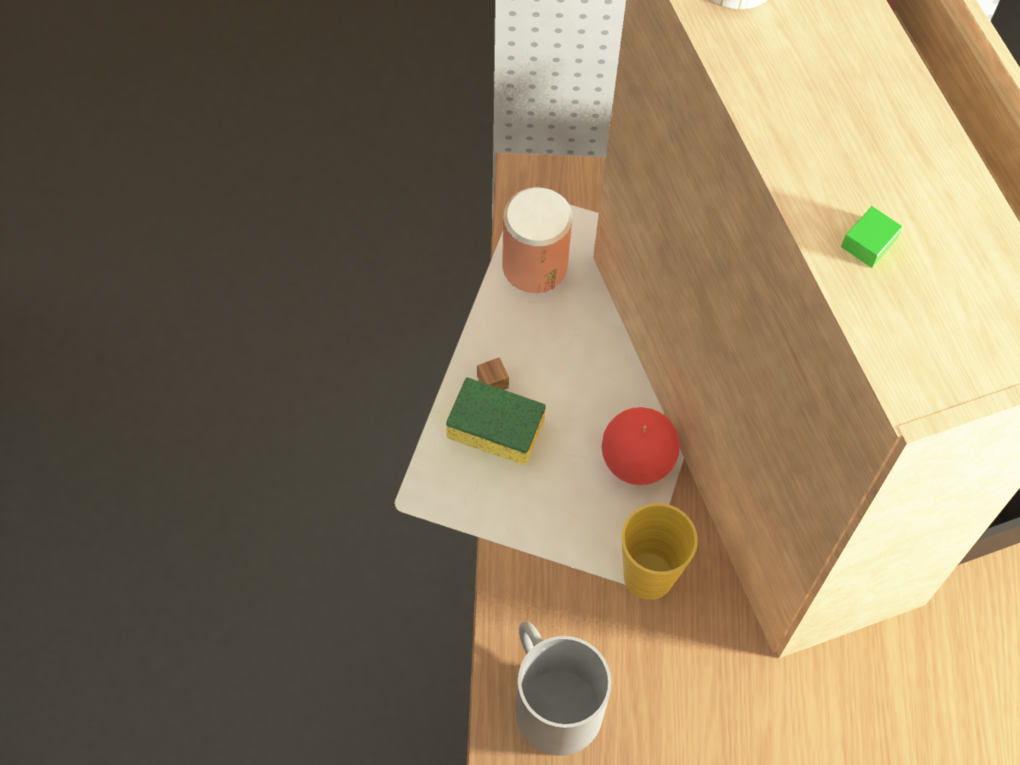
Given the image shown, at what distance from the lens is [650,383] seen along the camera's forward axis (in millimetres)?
1715

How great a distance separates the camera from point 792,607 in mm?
1473

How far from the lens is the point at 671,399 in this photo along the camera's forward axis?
165.5cm

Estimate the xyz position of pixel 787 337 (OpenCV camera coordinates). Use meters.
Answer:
(0.224, -0.036, 1.264)

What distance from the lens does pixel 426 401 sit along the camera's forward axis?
2.507 metres

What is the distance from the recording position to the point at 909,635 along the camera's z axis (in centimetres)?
159.4

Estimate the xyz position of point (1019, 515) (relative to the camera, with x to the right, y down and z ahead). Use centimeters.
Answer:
(51.7, 13.5, 159.2)

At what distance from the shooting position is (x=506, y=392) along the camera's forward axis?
1666 mm

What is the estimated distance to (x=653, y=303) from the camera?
160.8 cm

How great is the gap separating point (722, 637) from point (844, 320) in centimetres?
53.2

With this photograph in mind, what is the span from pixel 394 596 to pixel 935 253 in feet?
4.416

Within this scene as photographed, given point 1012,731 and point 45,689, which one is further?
point 45,689

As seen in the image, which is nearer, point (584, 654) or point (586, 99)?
point (584, 654)

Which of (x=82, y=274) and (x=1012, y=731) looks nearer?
(x=1012, y=731)

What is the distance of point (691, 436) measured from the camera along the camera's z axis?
1.624m

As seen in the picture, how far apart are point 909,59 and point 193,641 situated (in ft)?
4.828

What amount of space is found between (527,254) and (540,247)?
21 mm
